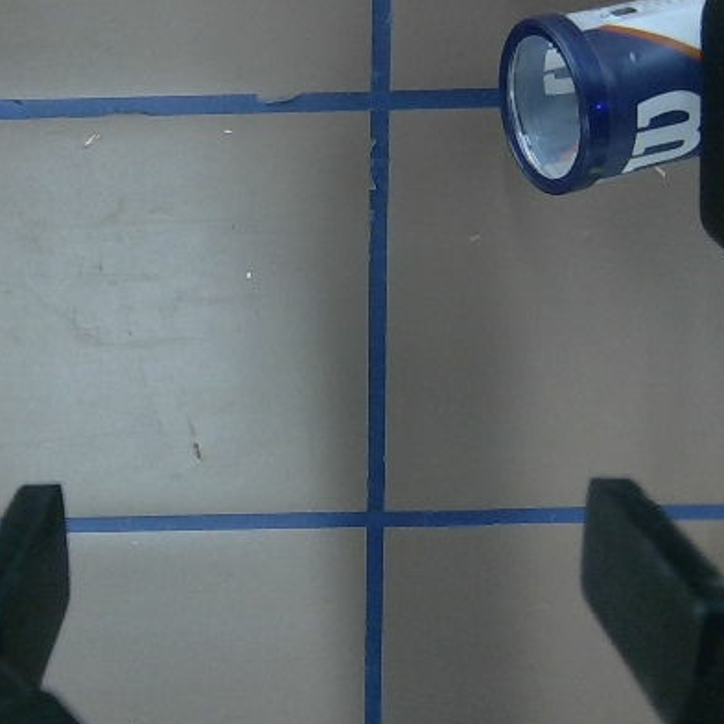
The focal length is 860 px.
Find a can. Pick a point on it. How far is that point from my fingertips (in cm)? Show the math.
Where the fingertips would meet: pixel (323, 497), depth ≈ 15.9 cm
Can: pixel (601, 83), depth ≈ 32.6 cm
Forward = object depth - fingertip depth = 32.6 - 15.9 = 16.7 cm
Right of the fingertips ≈ 11.7 cm
Down from the fingertips ≈ -11.6 cm
Straight-line distance = √(forward² + right² + down²) = √(16.7² + 11.7² + (-11.6)²) = 23.5 cm
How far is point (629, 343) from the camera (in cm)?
47.6
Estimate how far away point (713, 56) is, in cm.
28.7
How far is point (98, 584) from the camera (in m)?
0.512
